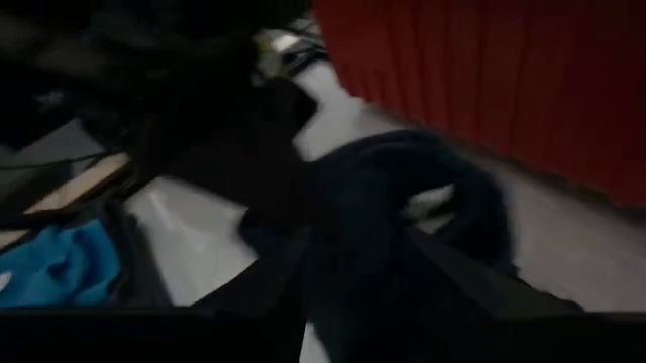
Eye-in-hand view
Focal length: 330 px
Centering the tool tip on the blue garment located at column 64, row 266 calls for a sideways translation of 30 cm to the left.
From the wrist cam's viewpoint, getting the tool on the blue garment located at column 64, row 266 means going down.
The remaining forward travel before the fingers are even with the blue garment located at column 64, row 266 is 21 cm.
